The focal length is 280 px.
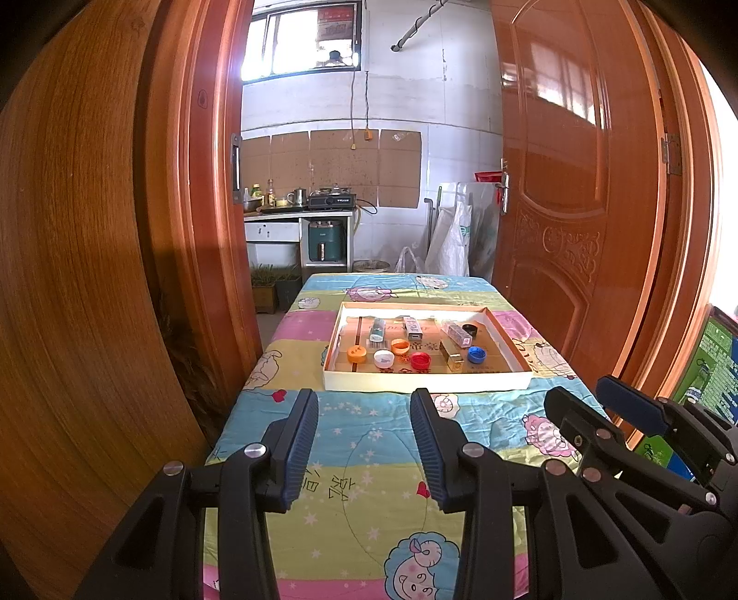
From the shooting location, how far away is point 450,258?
1.580 m

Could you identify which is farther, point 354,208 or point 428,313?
point 354,208

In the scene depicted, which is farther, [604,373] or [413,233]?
[413,233]

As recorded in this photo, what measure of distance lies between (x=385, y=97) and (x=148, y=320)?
2397mm

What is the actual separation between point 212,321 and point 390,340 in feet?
0.950

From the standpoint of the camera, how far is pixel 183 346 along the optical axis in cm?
28.9

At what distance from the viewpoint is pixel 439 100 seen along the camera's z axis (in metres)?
1.722

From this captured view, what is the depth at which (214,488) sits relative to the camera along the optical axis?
0.064 meters

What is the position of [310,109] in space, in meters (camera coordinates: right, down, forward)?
(-0.457, -1.729, 1.786)

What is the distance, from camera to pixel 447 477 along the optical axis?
71 millimetres

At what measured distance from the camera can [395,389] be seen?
1.215 feet

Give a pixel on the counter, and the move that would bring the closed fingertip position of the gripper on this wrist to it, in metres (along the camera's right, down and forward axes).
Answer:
(369, 485), offset (0.003, 0.126, 0.118)

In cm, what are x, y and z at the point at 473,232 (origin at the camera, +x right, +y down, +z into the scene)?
(72.2, -61.1, 175.0)

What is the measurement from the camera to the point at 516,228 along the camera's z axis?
0.997m

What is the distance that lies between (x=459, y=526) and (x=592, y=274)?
732mm

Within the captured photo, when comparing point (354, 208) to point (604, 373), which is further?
point (354, 208)

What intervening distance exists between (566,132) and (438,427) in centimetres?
97.3

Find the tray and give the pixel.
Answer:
[427, 381]

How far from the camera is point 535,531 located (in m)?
0.053
